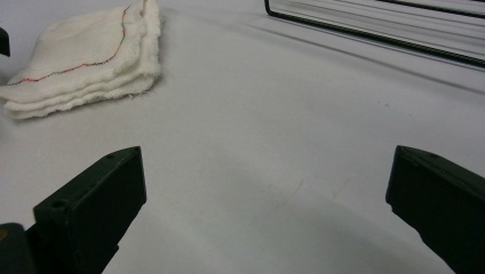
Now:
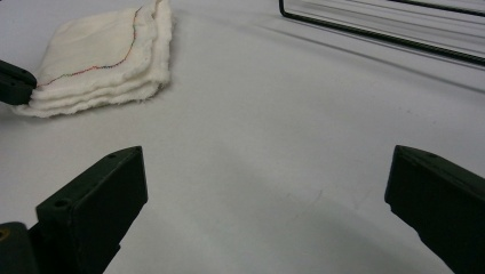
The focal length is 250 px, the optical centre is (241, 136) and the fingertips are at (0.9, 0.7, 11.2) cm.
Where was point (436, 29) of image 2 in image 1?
[424, 28]
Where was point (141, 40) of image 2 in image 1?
[130, 37]
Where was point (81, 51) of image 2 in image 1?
[72, 49]
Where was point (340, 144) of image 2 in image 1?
[325, 139]
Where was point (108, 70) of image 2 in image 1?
[98, 66]
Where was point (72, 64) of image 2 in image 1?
[62, 62]
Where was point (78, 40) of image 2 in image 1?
[67, 38]
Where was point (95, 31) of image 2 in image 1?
[84, 29]
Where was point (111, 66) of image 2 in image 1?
[101, 63]
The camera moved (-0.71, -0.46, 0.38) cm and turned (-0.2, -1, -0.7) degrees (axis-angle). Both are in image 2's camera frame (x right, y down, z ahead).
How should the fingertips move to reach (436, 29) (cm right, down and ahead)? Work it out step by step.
Match in image 1: (424, 28)
Lens distortion: small
Without the rotation = (424, 28) rotated by (0.2, 1, 0.7) degrees = (432, 28)
Parallax in x = 432 - 436 = -4 px, too small to triangulate
Depth: about 19.6 cm
Right of the camera: about 15.5 cm
Down from the camera: about -8.6 cm
From the fingertips = (right, down, depth) - fingertips = (15.5, -8.6, 19.6) - (0.9, 0.7, 11.2) = (14.6, -9.3, 8.4) cm
If I closed now, would that point be between the fingertips? no
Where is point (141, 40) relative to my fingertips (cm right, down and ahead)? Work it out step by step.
Match in image 1: (130, 37)
Lens distortion: small
Without the rotation = (130, 37) rotated by (0.2, 1, 0.7) degrees = (136, 35)
Parallax in x = 136 - 141 = -5 px, too small to triangulate
Depth: about 23.7 cm
Right of the camera: about -9.6 cm
Down from the camera: about -9.2 cm
From the fingertips = (right, down, depth) - fingertips = (-9.6, -9.2, 23.7) - (0.9, 0.7, 11.2) = (-10.5, -9.9, 12.5) cm
If I closed now, would that point be between the fingertips? no
